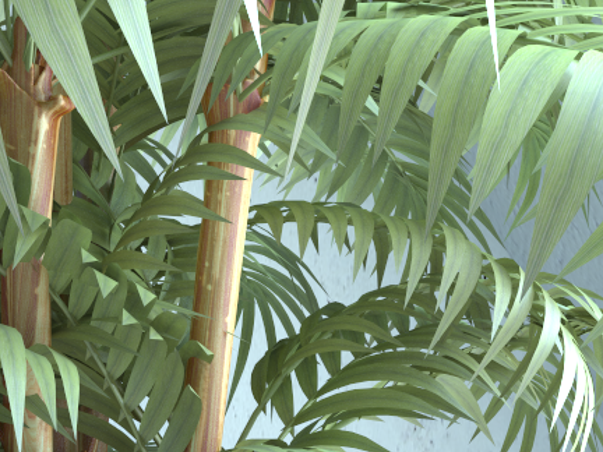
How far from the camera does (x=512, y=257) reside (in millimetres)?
2096

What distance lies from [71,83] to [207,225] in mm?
388

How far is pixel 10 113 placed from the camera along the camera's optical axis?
1.92 ft

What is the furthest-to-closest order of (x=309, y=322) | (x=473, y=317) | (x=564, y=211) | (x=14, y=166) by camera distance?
(x=473, y=317) > (x=309, y=322) > (x=14, y=166) > (x=564, y=211)

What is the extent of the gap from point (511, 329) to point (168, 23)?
0.25 m

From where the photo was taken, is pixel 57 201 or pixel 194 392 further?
pixel 57 201

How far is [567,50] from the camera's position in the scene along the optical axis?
38cm

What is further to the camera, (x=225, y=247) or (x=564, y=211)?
(x=225, y=247)

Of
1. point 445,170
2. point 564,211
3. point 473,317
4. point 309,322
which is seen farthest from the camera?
point 473,317

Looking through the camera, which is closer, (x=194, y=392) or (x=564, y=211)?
(x=564, y=211)

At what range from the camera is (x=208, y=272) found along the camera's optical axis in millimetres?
647

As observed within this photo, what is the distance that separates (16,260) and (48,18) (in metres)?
0.27

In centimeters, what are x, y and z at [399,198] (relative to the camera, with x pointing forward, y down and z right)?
(93, -2, 7)

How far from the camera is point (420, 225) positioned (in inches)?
27.7

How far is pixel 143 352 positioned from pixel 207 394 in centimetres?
4

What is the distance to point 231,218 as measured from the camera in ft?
2.12

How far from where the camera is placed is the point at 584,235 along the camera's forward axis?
1.89 meters

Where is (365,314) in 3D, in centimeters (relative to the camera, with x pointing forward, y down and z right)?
(81, 6, 4)

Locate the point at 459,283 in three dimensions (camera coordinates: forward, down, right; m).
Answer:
(0.68, 0.03, 0.09)

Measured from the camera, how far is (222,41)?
0.73ft

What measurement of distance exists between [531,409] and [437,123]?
24.3 inches

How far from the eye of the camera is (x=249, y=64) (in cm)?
45

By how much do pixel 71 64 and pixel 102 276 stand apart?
30cm
